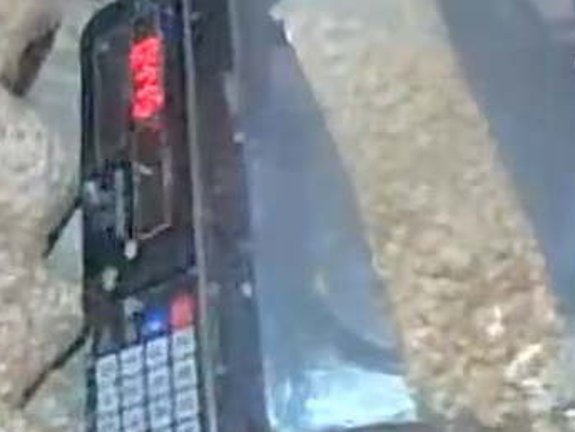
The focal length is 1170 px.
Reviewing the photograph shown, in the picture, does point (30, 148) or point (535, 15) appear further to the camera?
point (30, 148)

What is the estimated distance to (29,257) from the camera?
2.275 feet

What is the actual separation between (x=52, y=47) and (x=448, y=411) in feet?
1.31

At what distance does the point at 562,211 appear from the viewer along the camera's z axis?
1.969 ft

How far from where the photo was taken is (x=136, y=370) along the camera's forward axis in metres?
0.64

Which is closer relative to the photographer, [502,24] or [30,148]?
[502,24]

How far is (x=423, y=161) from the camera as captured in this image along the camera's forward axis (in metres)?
0.56

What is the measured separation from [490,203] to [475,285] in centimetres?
4.1

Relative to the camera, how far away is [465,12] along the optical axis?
65.7cm

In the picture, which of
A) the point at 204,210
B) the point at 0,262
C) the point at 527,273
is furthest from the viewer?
the point at 0,262

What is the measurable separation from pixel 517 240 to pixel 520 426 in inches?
3.40

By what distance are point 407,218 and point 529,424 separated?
0.11 meters

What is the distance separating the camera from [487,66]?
641mm

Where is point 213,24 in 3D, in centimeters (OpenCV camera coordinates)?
(-4.2, -10.9, 66.2)

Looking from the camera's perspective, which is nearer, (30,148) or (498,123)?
(498,123)

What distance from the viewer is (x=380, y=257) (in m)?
0.57

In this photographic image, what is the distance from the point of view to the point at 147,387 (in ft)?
2.08

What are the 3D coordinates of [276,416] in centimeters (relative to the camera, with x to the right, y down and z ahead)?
(-0.5, 9.5, 56.0)

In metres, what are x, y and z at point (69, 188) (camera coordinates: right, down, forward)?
(-0.133, -0.017, 0.724)

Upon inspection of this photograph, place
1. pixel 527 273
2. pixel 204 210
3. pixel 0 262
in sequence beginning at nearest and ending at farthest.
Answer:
pixel 527 273 < pixel 204 210 < pixel 0 262

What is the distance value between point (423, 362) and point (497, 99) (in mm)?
172

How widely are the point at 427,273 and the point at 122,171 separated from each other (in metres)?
0.22

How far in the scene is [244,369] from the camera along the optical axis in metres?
0.57
